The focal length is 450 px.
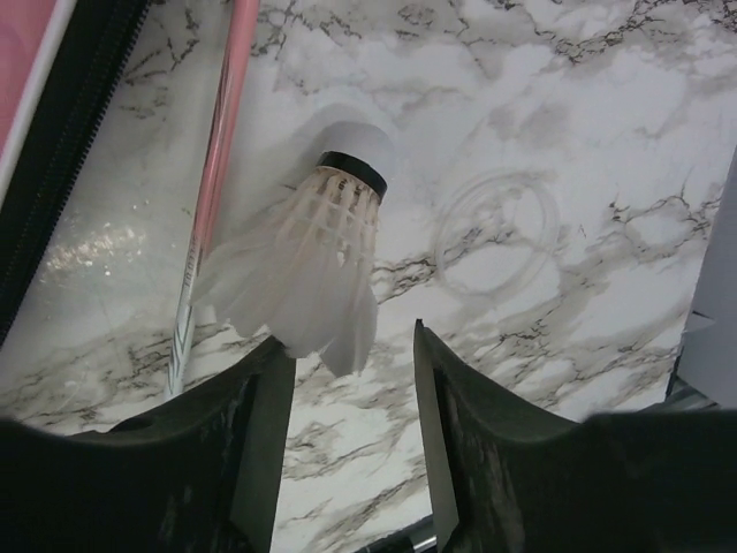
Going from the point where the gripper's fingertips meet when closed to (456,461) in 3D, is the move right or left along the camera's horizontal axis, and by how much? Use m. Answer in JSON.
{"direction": "right", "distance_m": 0.020}

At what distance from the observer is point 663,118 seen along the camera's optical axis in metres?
0.226

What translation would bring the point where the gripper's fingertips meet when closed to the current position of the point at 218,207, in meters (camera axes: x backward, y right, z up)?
(-0.004, -0.046, 0.044)

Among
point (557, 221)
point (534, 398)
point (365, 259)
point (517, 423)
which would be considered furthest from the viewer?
point (534, 398)

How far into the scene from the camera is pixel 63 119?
0.331ft

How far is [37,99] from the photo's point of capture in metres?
0.096

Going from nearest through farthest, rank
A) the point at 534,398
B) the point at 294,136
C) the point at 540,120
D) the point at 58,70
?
the point at 58,70 → the point at 294,136 → the point at 540,120 → the point at 534,398

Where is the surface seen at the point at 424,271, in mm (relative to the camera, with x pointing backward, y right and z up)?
(-215, 25, 4)

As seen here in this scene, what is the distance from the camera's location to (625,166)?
232mm

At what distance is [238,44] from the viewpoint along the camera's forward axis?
131mm

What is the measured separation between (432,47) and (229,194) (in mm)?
92

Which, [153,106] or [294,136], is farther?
[294,136]

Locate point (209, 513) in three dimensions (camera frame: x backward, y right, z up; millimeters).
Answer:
(-70, -25, -37)

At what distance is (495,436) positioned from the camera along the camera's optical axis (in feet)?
0.202

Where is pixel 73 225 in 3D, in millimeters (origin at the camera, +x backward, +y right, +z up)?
(-150, -100, 18)

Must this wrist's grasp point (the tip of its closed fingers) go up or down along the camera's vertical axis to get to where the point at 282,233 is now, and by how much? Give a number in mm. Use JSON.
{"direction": "up", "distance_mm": 33}

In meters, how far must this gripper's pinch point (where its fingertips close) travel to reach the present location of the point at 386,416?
0.120

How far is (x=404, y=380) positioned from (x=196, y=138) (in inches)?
6.23

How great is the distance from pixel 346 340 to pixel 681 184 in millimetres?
233

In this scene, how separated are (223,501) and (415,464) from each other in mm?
228

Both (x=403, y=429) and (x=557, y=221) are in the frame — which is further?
(x=403, y=429)

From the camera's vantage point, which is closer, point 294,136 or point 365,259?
point 365,259

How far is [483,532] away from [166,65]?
0.150 m

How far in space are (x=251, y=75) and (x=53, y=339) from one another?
4.72 inches

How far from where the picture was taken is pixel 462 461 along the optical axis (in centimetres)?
7.1

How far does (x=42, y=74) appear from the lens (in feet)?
0.310

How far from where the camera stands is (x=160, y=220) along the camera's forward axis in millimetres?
160
